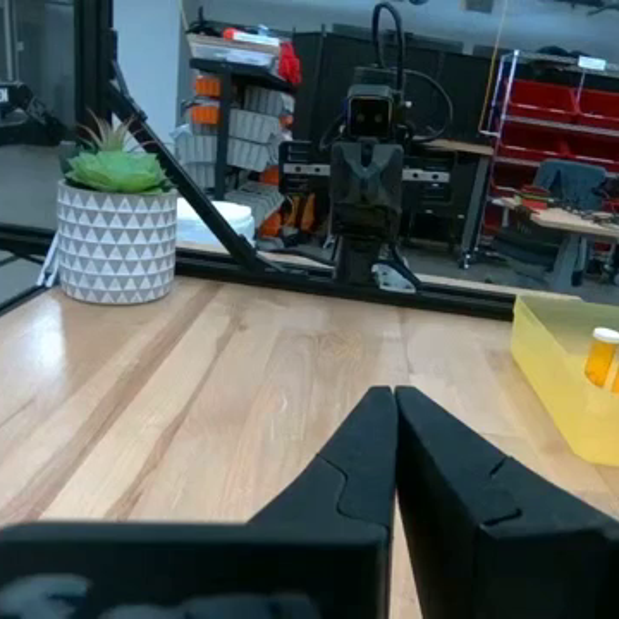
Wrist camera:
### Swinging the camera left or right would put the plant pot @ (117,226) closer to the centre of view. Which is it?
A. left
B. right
A

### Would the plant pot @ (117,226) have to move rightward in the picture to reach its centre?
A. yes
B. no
A

